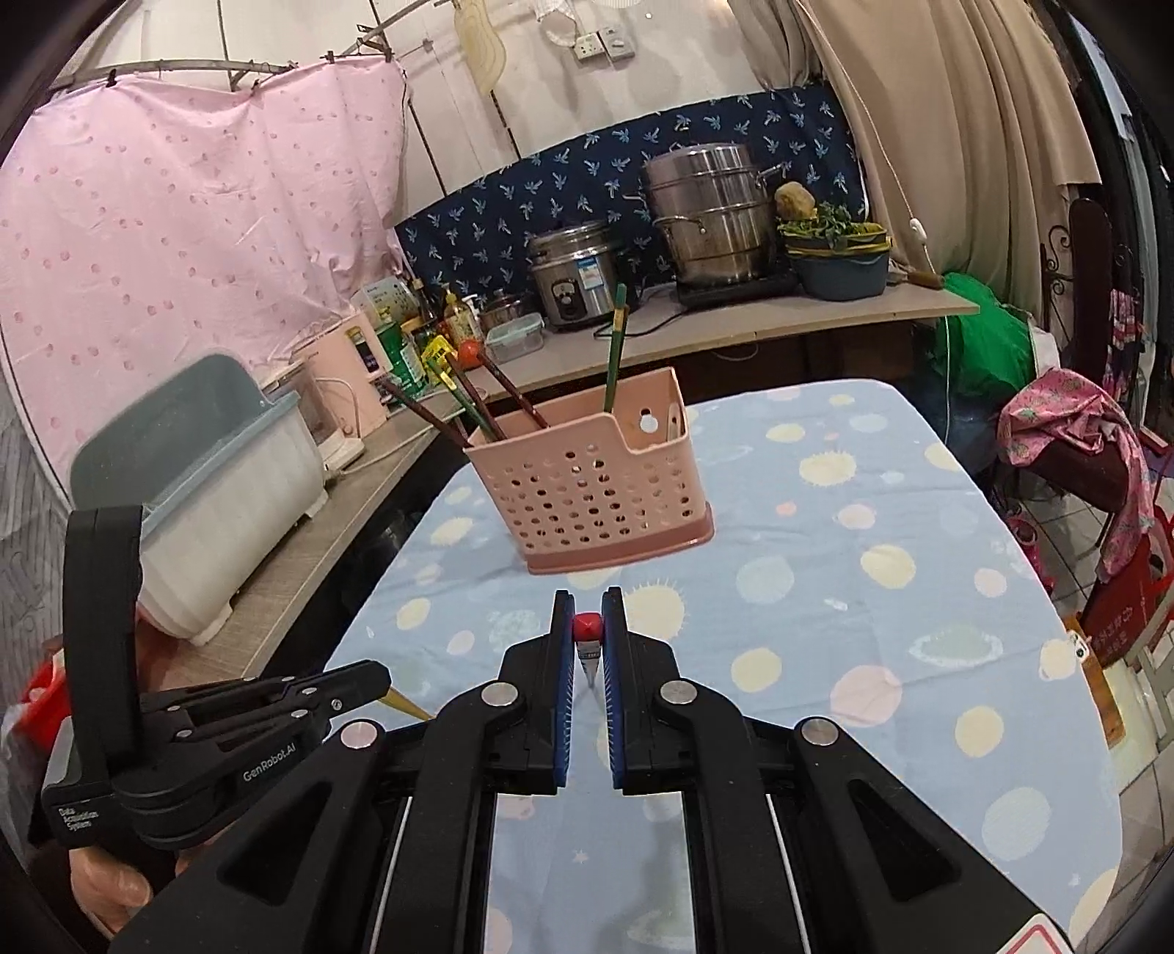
I want to know how far the rice cooker is from the camera. [mm] Leave out the unit.
=> 1000
Locate the wooden counter with one point.
=> 734,327
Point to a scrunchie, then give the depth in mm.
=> No scrunchie in this image
At which pixel can you see a stacked steel steamer pot, and how far away, in mm?
=> 709,221, 802mm
